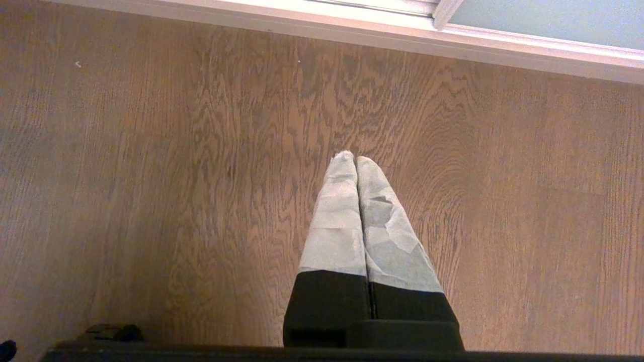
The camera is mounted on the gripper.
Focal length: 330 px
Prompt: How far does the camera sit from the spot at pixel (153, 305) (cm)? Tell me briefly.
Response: 59.4 centimetres, roughly.

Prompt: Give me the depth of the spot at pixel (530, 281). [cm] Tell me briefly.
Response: Maybe 61.6 centimetres.

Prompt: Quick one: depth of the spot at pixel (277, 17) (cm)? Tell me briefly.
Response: Maybe 56.7 centimetres.

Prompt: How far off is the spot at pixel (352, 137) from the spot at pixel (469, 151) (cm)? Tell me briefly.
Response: Around 22.1 centimetres, point to point.

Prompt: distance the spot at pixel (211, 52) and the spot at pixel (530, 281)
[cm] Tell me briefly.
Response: ~74.2 centimetres

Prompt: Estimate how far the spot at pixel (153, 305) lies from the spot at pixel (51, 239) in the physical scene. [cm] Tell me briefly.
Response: Best guess: 22.2 centimetres.

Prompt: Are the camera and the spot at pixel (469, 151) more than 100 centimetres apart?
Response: Nope.

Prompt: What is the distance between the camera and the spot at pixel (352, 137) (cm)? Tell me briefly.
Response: About 60.6 centimetres.

